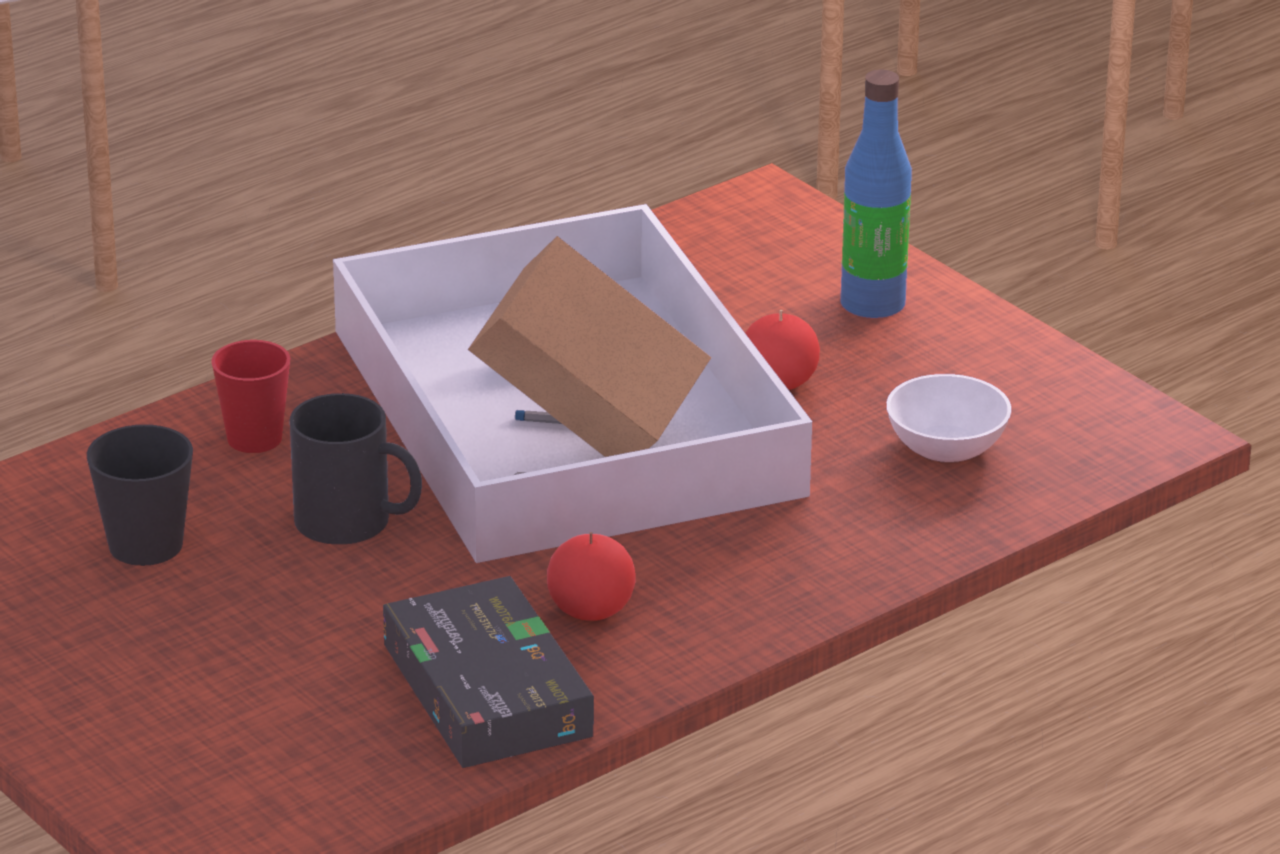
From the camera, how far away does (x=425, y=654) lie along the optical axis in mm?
3363

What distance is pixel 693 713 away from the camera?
338.4 cm

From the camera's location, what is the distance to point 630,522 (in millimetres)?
3582

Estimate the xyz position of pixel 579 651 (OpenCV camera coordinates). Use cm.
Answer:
(-4.9, 18.1, 343.9)

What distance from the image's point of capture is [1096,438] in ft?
12.20

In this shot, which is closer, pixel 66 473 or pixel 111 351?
pixel 66 473

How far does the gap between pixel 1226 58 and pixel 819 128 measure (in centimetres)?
72.6

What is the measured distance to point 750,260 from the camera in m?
3.98

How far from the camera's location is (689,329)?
384.0 cm

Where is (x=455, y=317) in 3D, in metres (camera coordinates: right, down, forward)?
(-0.168, -0.100, 3.880)

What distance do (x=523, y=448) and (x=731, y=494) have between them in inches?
7.96

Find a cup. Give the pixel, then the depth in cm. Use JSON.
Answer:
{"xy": [252, 393], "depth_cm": 364.6}

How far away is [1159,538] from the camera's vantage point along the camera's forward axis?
4.96 metres

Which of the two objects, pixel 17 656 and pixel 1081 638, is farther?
pixel 1081 638

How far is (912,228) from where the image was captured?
5.57 metres

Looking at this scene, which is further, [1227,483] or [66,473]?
[1227,483]

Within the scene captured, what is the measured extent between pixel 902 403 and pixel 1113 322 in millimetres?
1705

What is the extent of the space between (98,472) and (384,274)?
17.62 inches
